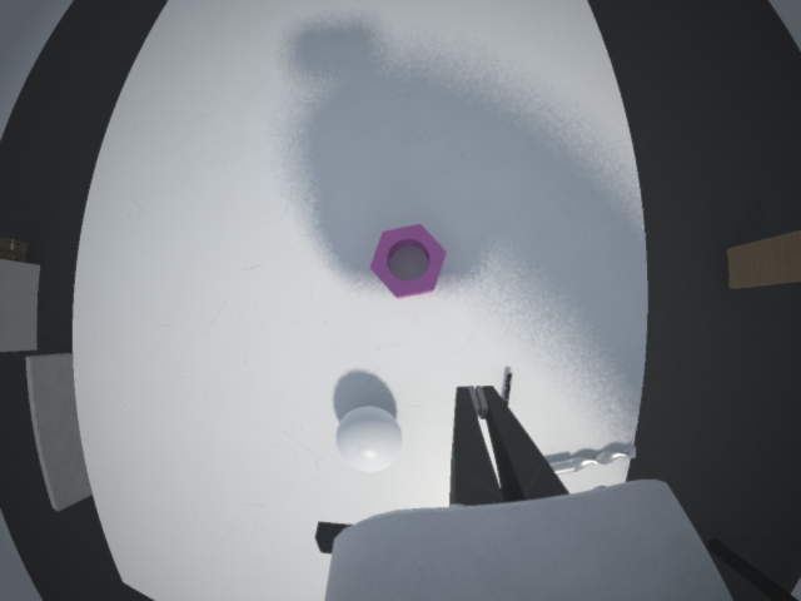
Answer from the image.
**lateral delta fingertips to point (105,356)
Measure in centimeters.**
Looks like 29.5 cm to the left.

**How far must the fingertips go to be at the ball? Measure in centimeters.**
Around 7.0 cm to the ball.

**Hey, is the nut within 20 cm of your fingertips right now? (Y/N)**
Y.

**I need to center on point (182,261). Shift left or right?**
Looks like left.

